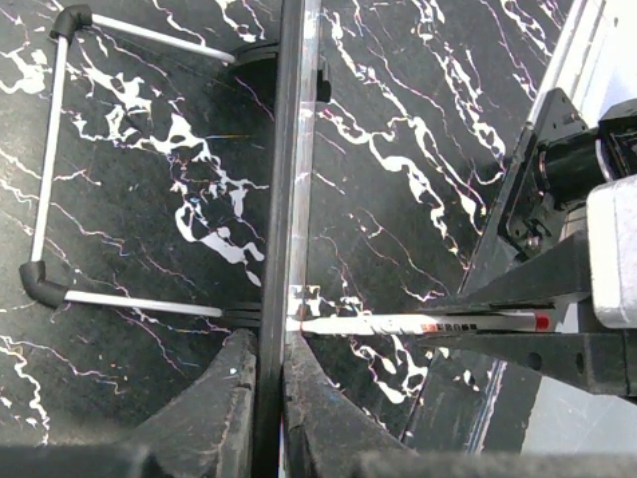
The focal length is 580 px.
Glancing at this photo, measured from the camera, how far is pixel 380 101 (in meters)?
0.45

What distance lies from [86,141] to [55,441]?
151mm

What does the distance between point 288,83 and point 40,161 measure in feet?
0.63

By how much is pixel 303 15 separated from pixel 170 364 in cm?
21.2

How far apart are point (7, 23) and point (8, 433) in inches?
7.85

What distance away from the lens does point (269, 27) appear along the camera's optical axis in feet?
1.28

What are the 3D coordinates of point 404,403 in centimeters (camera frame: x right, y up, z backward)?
(5.9, -11.4, -40.0)

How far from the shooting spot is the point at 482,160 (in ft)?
1.69

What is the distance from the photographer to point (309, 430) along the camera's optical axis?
0.08 m

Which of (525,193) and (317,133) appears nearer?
(317,133)

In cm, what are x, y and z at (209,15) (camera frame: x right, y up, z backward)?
(-6.8, 13.8, -36.3)

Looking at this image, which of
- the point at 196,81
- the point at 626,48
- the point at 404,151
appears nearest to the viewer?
the point at 196,81

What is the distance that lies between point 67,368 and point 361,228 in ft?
0.71

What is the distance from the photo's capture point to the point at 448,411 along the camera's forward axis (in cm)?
42.8

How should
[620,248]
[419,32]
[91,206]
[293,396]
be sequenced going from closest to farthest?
[293,396] < [620,248] < [91,206] < [419,32]

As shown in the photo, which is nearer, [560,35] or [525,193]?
[525,193]

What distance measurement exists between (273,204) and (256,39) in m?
0.28

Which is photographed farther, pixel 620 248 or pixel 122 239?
pixel 122 239

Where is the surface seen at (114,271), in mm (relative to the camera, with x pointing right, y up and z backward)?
(-106, -17, -291)

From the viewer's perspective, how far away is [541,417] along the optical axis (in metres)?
0.49

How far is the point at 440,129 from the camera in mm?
485

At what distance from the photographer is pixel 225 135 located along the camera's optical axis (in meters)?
0.35

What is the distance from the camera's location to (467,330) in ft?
0.96
